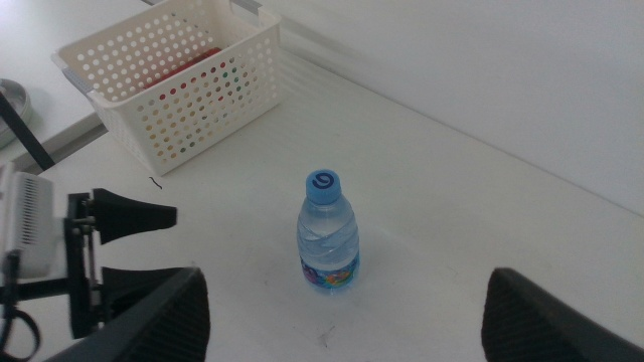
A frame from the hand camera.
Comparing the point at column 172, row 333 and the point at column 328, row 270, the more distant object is the point at column 328, row 270.
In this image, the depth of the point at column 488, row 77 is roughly 23 inches.
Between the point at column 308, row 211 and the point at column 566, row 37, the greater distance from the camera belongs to the point at column 566, row 37.
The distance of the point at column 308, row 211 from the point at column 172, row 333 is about 13 inches.
